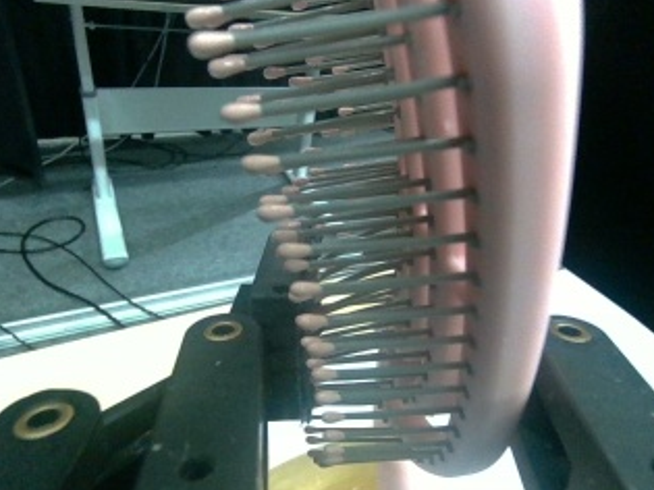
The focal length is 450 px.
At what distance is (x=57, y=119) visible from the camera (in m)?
1.588

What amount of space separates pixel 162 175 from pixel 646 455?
1.896 metres

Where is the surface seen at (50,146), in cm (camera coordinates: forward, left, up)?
(176.9, 108.8, 38.9)

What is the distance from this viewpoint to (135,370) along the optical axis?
0.370 metres

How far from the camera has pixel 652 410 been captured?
58 millimetres

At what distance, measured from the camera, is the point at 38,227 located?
1.433 metres

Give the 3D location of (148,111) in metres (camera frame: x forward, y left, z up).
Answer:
(1.509, 0.598, 0.449)

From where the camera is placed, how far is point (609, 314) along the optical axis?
1.616 ft

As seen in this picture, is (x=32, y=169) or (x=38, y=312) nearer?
(x=38, y=312)

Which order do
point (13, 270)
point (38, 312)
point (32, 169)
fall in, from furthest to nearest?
point (32, 169) → point (13, 270) → point (38, 312)

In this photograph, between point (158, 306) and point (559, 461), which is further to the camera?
point (158, 306)

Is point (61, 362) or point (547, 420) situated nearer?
point (547, 420)

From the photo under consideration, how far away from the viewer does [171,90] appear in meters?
1.506

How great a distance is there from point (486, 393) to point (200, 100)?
65.23 inches

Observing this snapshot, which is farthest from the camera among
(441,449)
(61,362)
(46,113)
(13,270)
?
(46,113)

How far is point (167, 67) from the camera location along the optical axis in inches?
61.81

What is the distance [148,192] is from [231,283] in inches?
23.17

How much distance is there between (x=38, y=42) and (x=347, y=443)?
1743mm

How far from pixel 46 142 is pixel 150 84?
534 mm

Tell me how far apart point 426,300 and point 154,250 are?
1477mm

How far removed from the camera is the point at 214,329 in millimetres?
78

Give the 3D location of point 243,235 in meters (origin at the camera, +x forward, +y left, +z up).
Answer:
(1.560, 0.286, 0.032)

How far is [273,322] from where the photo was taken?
3.30 inches
